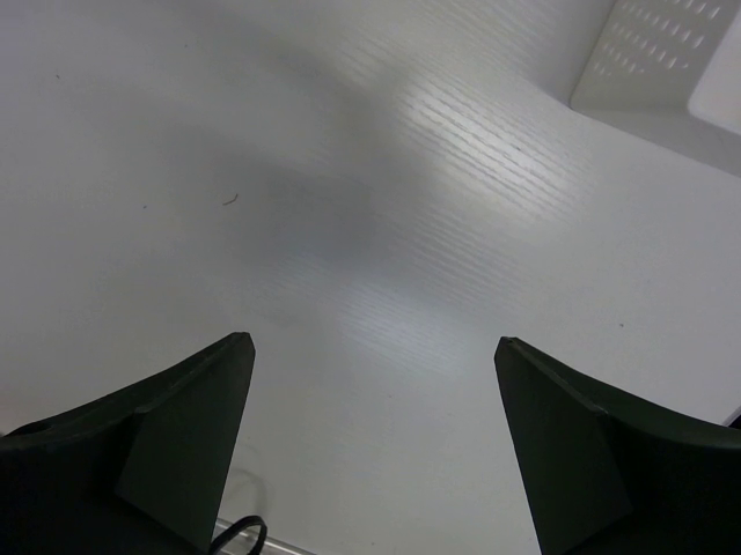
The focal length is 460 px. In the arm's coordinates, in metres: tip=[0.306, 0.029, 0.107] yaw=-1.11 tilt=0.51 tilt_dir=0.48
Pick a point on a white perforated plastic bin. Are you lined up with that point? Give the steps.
White perforated plastic bin: at (662, 72)
Going straight down, the gripper lands at: (373, 247)
Offset right in the picture ~ 0.106 m
Offset up in the picture ~ 0.088 m
Picture right, in the arm's axes = (cos(yaw), sin(yaw)) = (cos(-1.11), sin(-1.11)) = (0.445, -0.896)
Picture up, in the arm's axes = (-sin(yaw), cos(yaw)) = (0.896, 0.445)
Move = offset right * picture right + offset up * picture up = 0.106 * (0.445, -0.896) + 0.088 * (0.896, 0.445) = (0.126, -0.056) m
Goal = tip + move = (0.306, 0.029) + (0.126, -0.056) = (0.432, -0.027) m
Length of the move = sqrt(0.126**2 + (-0.056)**2) = 0.138 m
Lined up (within 0.02 m)? 0.138 >= 0.02, so no
